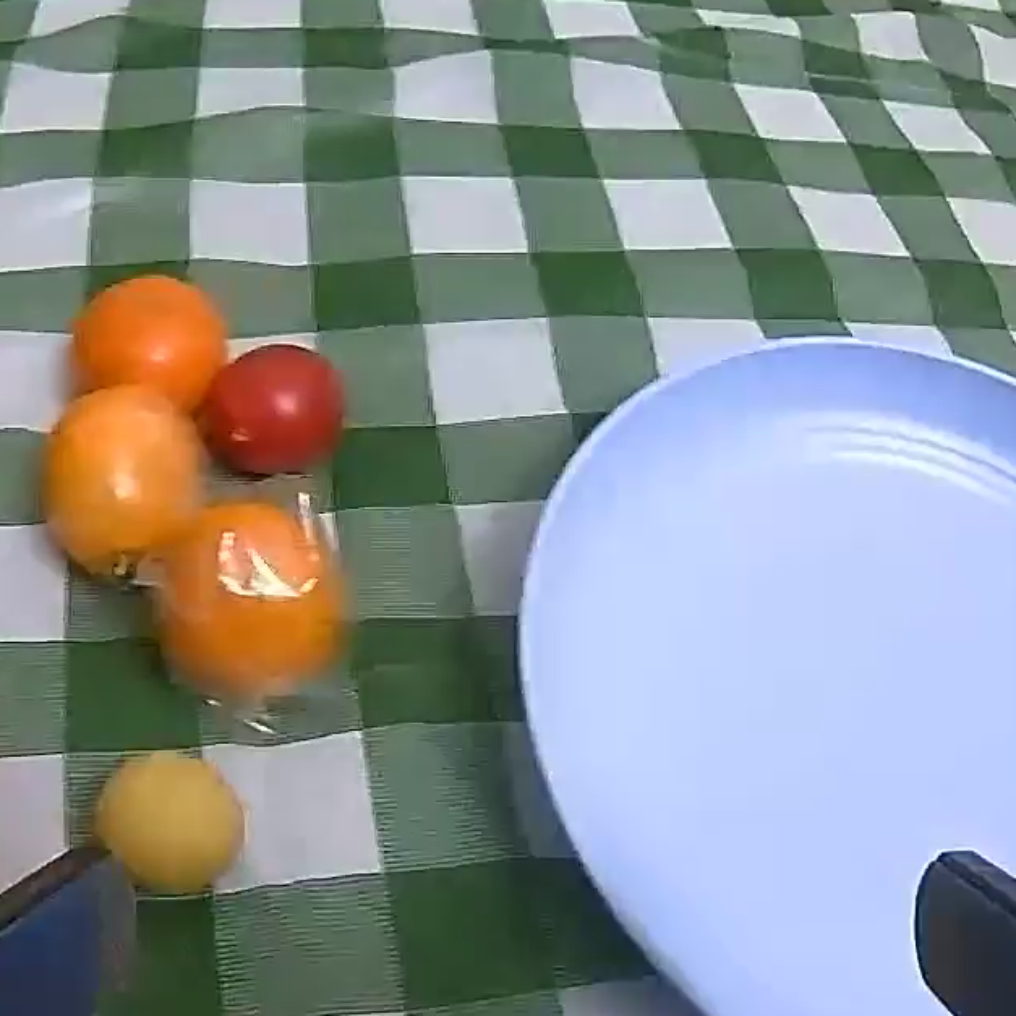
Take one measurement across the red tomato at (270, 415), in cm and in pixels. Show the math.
Real size ≈ 2.9 cm
Opposite edges: (270, 345), (270, 473)
Size in pixels = 473 − 345 = 128 px
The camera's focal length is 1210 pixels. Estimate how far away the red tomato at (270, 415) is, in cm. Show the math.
Distance from the camera = focal length × real size / size in pixels = 1210 × 2.9 / 128 = 27.4 cm
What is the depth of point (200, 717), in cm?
23.4
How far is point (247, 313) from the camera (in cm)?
30.1
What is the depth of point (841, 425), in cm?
29.0
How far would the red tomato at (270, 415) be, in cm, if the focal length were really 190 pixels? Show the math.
Distance from the camera = focal length × real size / size in pixels = 190 × 2.9 / 128 = 4.3 cm
